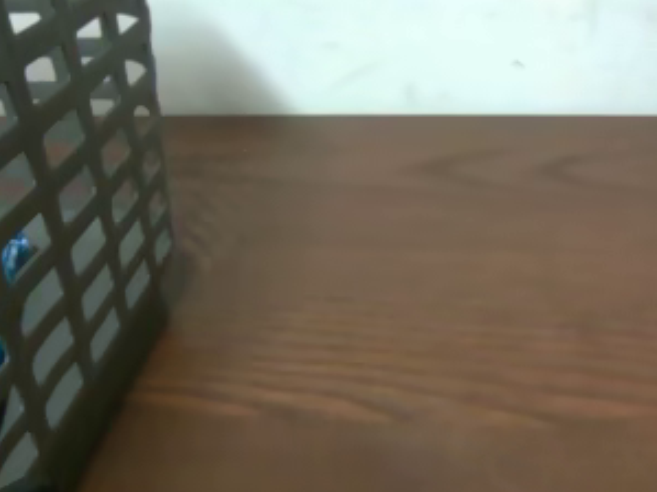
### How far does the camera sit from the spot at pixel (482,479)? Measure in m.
0.289m from the camera.

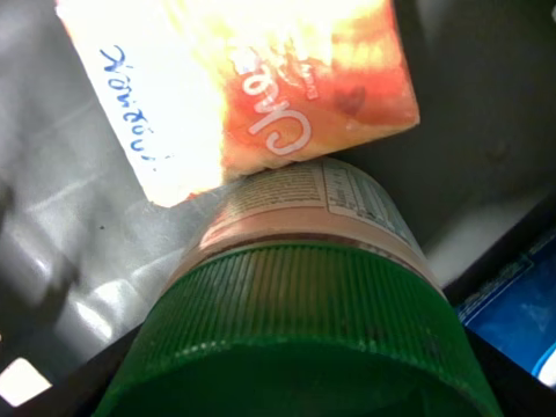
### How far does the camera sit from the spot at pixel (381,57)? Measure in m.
0.082m from the camera.

